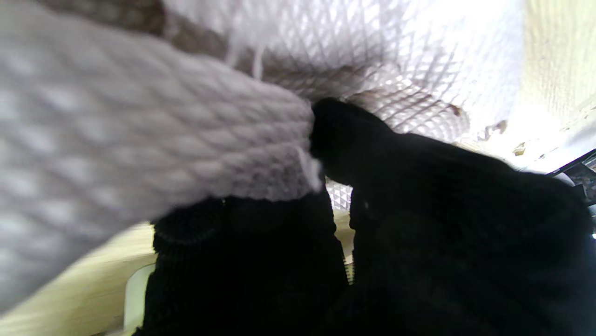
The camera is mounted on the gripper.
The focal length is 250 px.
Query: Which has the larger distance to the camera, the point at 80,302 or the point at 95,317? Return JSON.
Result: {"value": "point at 95,317"}
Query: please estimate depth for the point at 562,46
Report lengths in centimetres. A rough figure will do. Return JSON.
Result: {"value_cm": 13}
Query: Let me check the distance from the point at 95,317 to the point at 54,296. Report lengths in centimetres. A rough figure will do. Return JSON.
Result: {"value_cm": 8}
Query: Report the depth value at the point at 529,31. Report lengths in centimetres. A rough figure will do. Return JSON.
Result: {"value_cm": 10}
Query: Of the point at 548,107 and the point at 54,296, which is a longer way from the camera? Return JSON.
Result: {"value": "point at 548,107"}
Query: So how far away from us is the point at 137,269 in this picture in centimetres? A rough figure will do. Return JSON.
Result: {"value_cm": 15}
